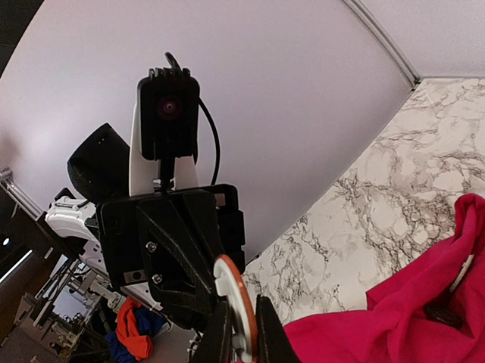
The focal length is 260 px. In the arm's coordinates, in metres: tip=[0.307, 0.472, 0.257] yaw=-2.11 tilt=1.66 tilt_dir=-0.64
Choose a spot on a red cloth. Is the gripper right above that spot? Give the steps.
Red cloth: pixel (392, 332)
Going straight down, the gripper lands: below the image
Error right in the image ≈ 0.024 m
Error up in the image ≈ 0.033 m
Image right, in the arm's axes = (cos(yaw), sin(yaw)) = (cos(-2.11), sin(-2.11)) = (-0.513, -0.858)
Image up, in the arm's axes = (-sin(yaw), cos(yaw)) = (0.858, -0.513)
Move = error right × image right + error up × image up = 0.024 × (-0.513, -0.858) + 0.033 × (0.858, -0.513) = (0.016, -0.038) m
Goal = tip + move = (0.307, 0.472) + (0.016, -0.038) = (0.323, 0.434) m
Distance to move = √(0.016² + (-0.038)²) = 0.041 m
Lined up (within 0.02 m)? 0.041 ≥ 0.02, so no
